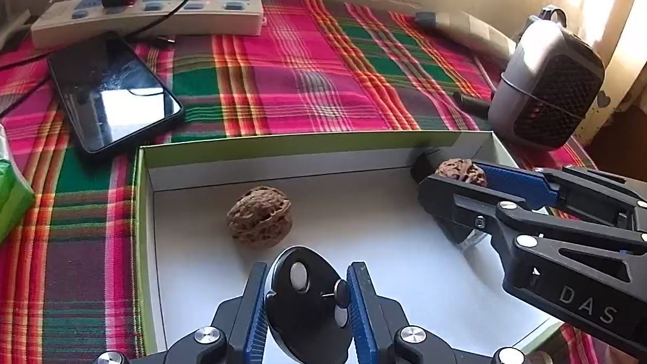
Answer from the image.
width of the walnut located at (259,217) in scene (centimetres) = 3
